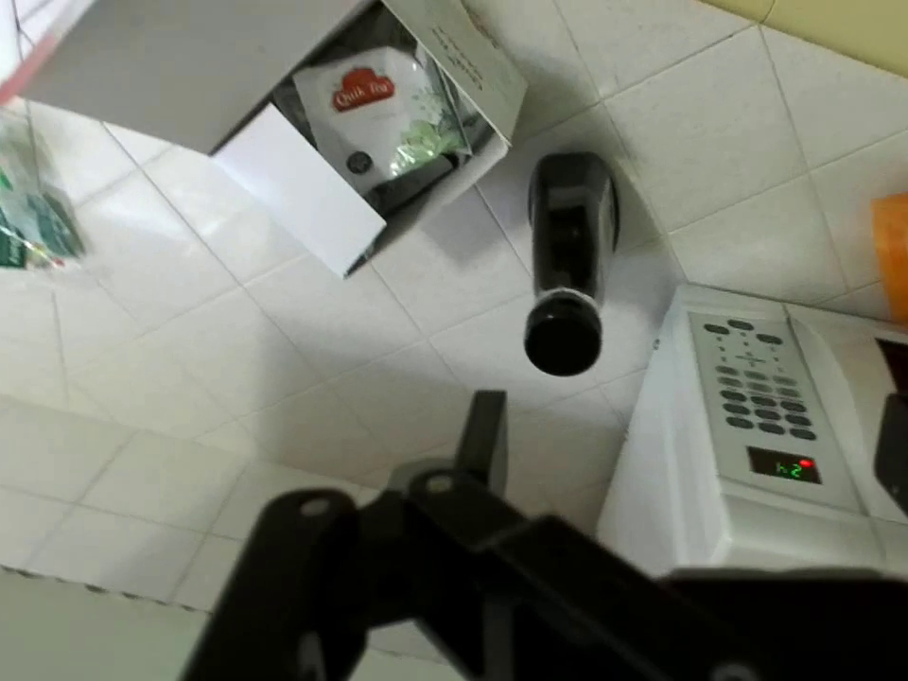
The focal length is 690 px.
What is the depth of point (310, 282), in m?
0.562
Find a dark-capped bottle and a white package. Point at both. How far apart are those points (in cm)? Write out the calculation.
Dark-capped bottle: at (567, 236), depth ≈ 40.7 cm
White package: at (373, 113), depth ≈ 38.8 cm
Offset in the image plane ≈ 12.8 cm
Depth offset = 40.7 - 38.8 = 1.9 cm
Straight-line distance = sqrt(offset in the image plane^2 + depth offset^2) = sqrt(12.8^2 + 1.9^2) = 12.9 cm
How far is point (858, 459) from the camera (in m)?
0.376
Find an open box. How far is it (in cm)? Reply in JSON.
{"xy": [453, 62], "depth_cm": 35.2}
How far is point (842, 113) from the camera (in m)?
0.465
